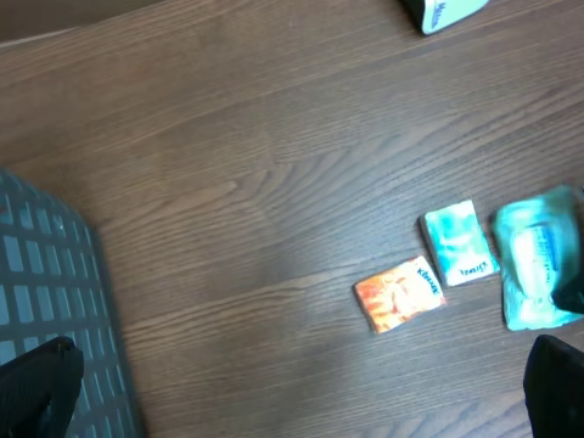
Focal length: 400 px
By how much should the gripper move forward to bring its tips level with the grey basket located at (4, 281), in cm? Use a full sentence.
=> For the fingertips to be even with the grey basket located at (4, 281), the arm must advance 13.9 centimetres.
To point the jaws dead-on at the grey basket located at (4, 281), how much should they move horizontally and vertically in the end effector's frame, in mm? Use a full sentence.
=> The sideways and vertical offset from the gripper's axis to the grey basket located at (4, 281) is 186 millimetres left and 75 millimetres down.
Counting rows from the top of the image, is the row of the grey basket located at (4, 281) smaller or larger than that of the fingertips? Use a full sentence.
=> The row number is smaller for the grey basket located at (4, 281).
